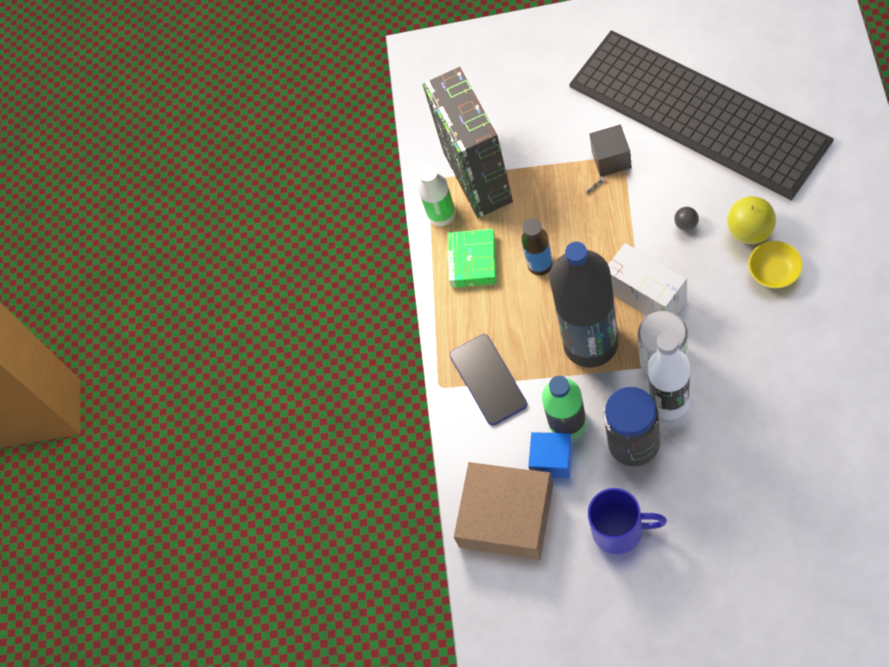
Input: Estimate the camera's range to pixel (516, 495). (Unit: m)
Output: It's 2.06 metres away.
Input: Where along the depth axis is the bottle located at (669, 377), counting from the camera, in m?
Output: Depth: 1.99 metres.
Input: The block located at (610, 150) is less than 1.8 metres from camera, true? (Y/N)
Output: N.
